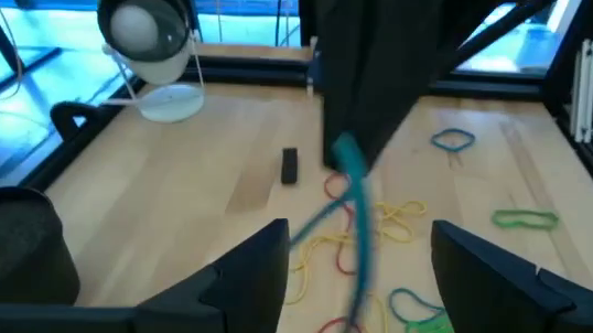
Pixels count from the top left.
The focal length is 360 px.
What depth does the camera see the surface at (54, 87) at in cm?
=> 257.8 centimetres.
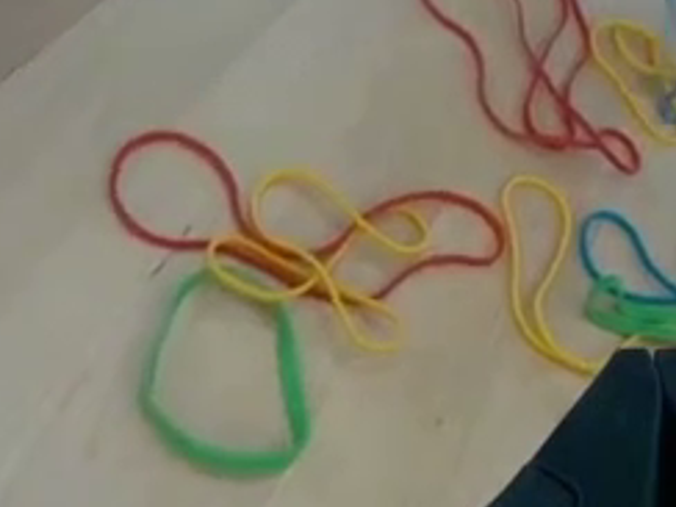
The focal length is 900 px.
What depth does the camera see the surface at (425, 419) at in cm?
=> 30.0 centimetres.
